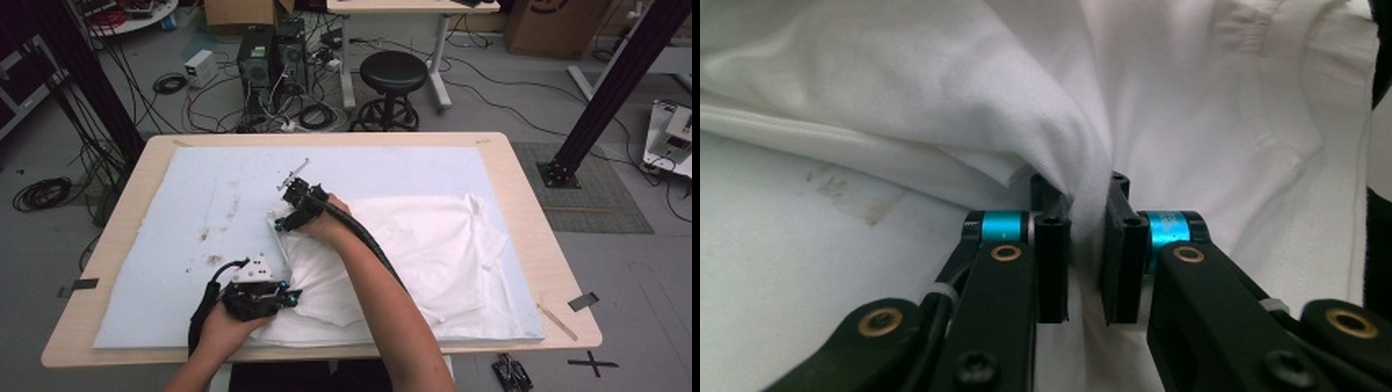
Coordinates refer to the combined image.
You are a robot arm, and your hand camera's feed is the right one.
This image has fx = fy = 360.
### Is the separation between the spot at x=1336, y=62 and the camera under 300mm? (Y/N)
Y

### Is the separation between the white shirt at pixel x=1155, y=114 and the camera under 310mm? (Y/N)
Y

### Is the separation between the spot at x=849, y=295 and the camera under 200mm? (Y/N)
Y

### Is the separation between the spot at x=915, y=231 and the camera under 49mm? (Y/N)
N

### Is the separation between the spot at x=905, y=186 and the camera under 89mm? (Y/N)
N

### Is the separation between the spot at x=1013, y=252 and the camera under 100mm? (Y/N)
Y

